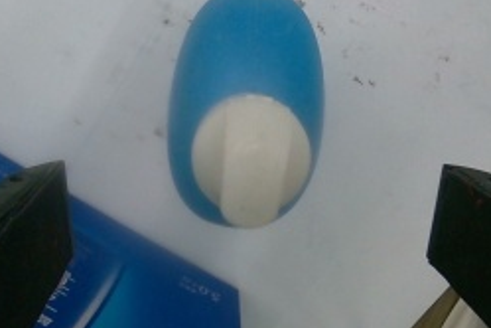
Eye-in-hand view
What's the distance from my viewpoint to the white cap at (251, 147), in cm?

Around 11.0 cm

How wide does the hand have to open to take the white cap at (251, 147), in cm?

Around 3.2 cm

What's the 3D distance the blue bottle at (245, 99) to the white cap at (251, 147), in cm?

Around 1.6 cm

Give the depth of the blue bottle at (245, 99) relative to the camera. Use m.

Around 0.118 m

